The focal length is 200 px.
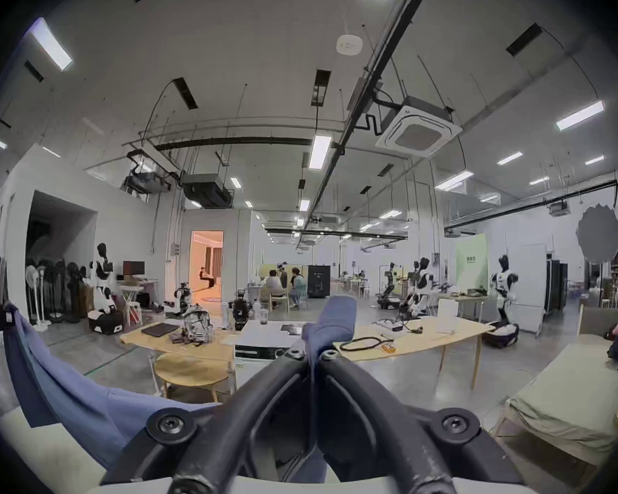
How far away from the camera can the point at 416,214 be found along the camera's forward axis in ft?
19.856

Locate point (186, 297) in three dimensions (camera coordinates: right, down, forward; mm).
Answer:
(-2161, 874, 3074)

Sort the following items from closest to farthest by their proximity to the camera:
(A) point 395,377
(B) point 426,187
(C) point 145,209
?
(A) point 395,377 < (C) point 145,209 < (B) point 426,187

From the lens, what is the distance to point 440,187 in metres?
4.313

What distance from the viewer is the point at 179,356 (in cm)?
147.7

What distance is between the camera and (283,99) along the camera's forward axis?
13.302 ft

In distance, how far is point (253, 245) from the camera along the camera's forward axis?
6772mm

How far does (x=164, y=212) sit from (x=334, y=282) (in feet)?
22.189

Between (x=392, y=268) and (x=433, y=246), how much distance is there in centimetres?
157.0

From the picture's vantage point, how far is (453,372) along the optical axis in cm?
180.9

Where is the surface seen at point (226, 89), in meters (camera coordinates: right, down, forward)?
(-1.905, -3.641, 3.534)

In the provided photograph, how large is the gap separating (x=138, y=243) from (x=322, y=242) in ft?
22.364

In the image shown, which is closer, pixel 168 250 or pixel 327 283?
pixel 168 250

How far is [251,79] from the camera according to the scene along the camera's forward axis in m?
3.325

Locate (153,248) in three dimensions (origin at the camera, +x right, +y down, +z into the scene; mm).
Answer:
(-4550, 19, 4830)

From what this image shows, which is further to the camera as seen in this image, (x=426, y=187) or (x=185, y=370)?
(x=426, y=187)

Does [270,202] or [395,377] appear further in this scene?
[270,202]

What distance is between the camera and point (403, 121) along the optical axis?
2207 mm

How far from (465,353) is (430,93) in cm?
512.4

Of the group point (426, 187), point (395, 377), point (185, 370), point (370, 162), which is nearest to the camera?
point (185, 370)

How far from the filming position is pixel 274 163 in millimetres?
7293

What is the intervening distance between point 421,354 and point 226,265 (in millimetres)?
5502

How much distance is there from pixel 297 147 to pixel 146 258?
5880 millimetres
